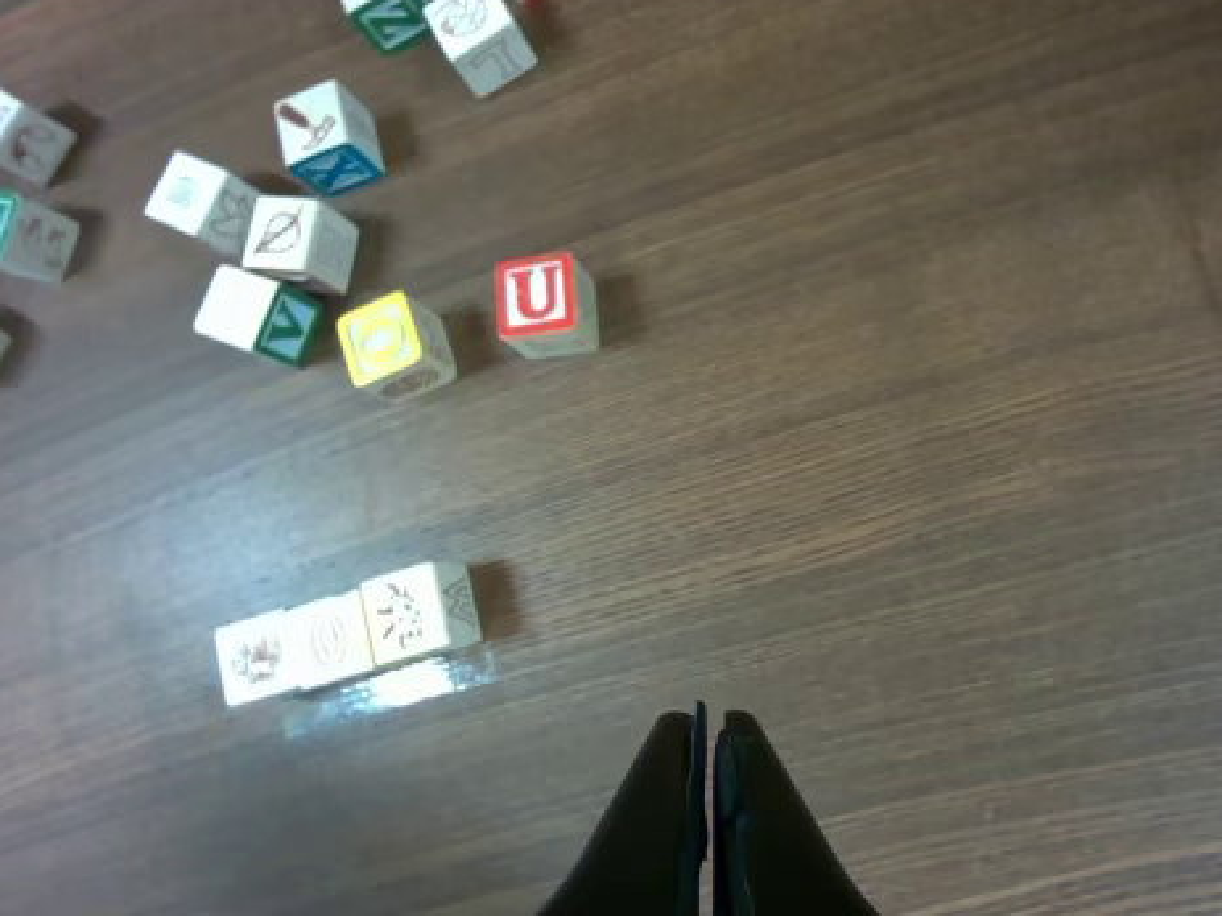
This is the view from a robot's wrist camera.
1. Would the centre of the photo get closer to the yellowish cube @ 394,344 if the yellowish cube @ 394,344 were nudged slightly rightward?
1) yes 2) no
1)
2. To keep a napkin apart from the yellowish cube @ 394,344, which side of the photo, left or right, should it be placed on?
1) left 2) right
2)
